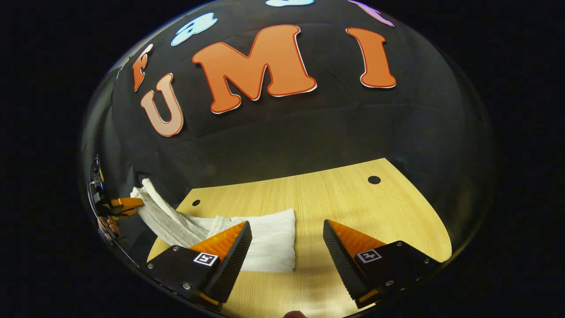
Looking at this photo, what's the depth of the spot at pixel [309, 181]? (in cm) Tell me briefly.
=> I'd say 60.5cm.
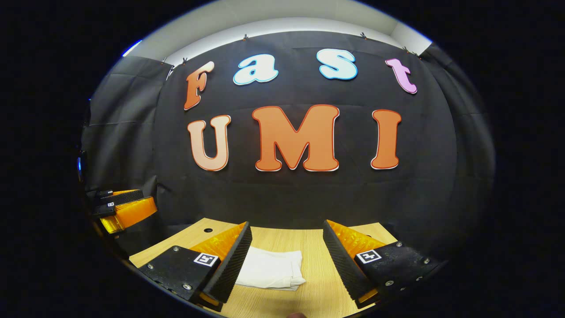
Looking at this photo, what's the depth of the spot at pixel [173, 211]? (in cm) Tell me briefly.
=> I'd say 79.6cm.
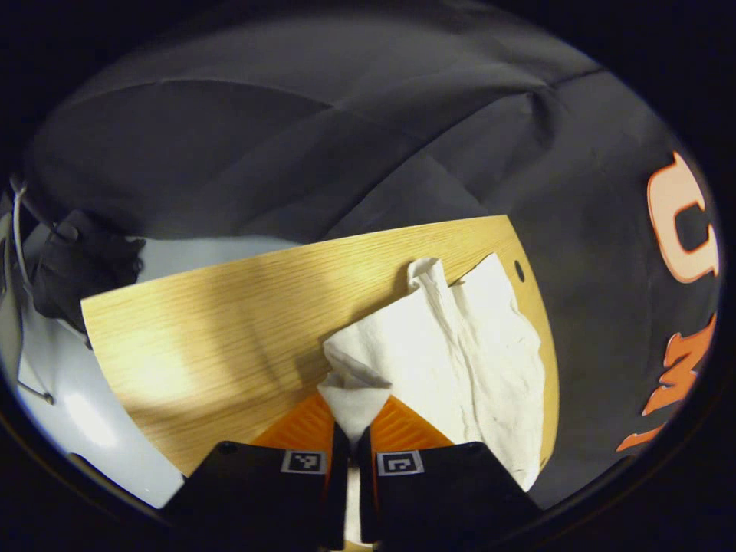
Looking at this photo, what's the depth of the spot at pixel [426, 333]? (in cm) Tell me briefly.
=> I'd say 20.2cm.
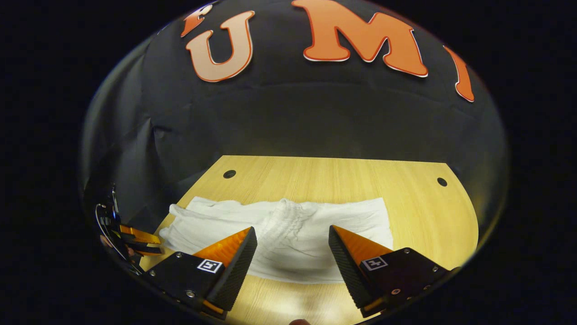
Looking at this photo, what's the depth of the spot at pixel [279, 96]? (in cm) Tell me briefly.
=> I'd say 41.0cm.
